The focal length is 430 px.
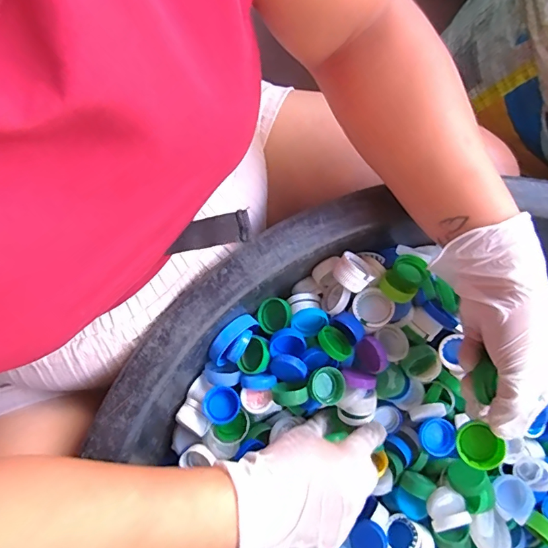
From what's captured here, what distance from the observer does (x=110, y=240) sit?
9.25 inches

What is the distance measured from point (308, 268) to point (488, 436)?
18.4 centimetres

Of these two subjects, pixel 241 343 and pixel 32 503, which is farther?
pixel 241 343

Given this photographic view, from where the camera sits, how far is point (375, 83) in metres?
0.29

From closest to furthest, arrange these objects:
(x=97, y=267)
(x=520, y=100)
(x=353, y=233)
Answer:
1. (x=97, y=267)
2. (x=353, y=233)
3. (x=520, y=100)

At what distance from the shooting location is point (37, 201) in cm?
19.2

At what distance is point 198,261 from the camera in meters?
0.35

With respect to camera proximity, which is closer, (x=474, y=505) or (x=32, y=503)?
(x=32, y=503)

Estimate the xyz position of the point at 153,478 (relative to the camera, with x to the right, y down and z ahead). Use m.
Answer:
(-0.078, 0.133, 0.282)

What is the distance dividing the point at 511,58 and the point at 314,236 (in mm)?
436

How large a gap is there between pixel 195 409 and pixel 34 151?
0.25 m

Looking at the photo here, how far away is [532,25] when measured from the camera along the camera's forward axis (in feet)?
1.58

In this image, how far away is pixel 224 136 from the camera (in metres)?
0.26

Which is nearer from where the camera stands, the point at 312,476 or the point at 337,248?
the point at 312,476

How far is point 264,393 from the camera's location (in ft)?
1.20

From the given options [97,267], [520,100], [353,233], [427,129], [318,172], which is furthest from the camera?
[520,100]

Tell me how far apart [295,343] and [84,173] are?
226mm

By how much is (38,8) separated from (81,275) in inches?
5.14

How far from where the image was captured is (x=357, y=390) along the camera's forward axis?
0.36 m

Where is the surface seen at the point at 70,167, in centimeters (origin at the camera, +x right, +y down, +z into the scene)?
(-8.9, -4.7, 19.0)

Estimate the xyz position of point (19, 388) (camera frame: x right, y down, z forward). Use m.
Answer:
(-0.214, 0.096, 0.365)

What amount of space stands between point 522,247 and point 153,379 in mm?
274

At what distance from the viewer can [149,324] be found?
345 mm
